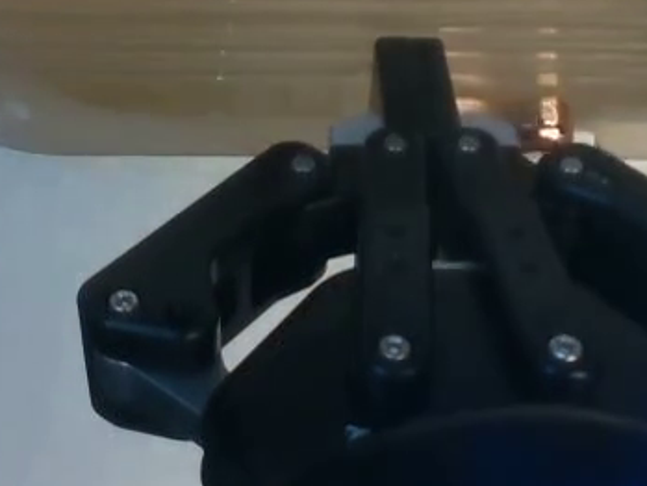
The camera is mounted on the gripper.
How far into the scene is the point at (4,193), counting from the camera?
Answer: The point at (4,193) sits about 20.8 in away.
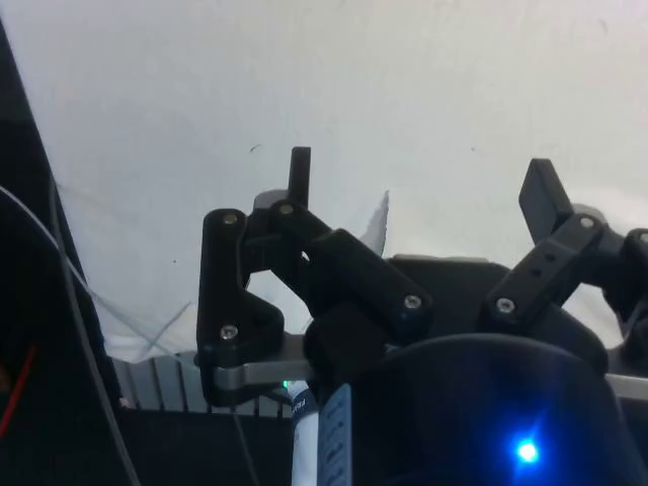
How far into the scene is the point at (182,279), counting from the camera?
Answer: The point at (182,279) sits about 31.5 in away.
